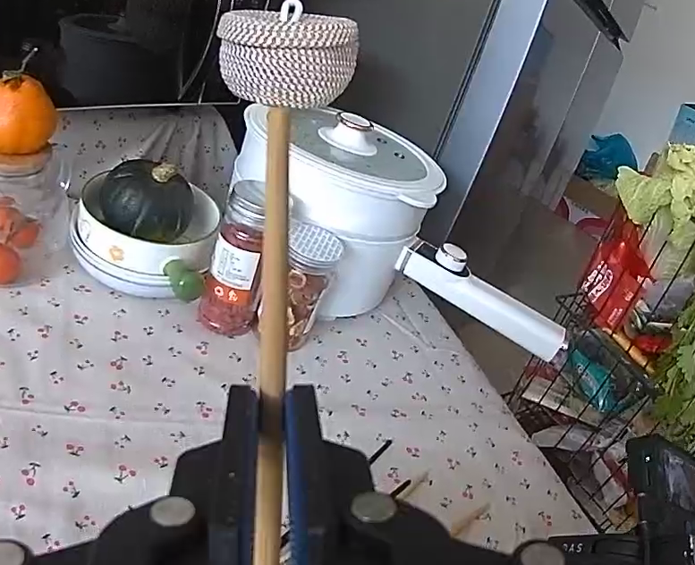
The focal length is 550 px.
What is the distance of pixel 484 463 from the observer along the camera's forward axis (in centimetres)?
51.5

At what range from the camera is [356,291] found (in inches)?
23.42

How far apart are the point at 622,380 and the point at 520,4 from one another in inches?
20.06

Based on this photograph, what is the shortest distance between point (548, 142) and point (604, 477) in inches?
26.27

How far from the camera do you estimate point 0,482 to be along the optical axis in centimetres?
30.5

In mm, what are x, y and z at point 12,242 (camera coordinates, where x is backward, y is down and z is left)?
(-488, -40, 341)

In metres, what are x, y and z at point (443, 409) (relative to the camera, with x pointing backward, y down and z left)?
(-0.559, 0.132, -0.102)

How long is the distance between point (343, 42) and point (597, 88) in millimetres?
897

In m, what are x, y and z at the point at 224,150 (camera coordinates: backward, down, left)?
(-0.841, -0.210, 0.192)

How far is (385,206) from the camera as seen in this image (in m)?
0.533

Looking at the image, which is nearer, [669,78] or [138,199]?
[138,199]

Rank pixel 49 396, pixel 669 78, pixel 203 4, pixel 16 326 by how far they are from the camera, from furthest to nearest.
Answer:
pixel 669 78, pixel 203 4, pixel 16 326, pixel 49 396

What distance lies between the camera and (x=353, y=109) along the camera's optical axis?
2.831ft

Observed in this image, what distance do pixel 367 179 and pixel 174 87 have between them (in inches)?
12.97

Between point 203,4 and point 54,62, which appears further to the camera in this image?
point 203,4

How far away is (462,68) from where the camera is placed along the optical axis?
742 mm

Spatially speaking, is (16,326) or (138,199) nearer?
(16,326)

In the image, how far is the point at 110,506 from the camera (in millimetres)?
337

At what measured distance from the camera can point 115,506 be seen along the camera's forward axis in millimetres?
338

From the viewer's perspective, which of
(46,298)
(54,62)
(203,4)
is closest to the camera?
(46,298)

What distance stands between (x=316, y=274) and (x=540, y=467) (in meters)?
0.310

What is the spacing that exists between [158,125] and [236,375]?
41.8 cm

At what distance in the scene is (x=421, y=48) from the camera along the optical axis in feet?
2.525
